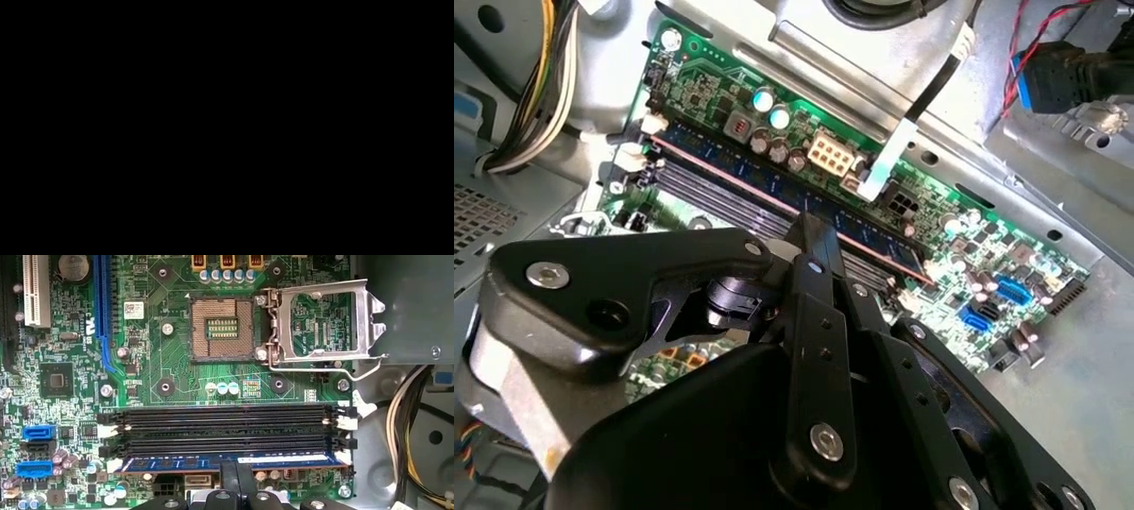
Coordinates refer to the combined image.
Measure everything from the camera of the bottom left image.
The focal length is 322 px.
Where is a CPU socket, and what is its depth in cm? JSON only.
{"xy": [219, 328], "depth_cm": 21.1}
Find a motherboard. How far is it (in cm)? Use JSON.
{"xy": [155, 378], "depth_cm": 21.2}
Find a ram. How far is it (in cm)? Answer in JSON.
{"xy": [188, 463], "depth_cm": 19.8}
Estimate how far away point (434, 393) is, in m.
0.226
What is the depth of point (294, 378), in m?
0.214
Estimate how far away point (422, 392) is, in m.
0.225
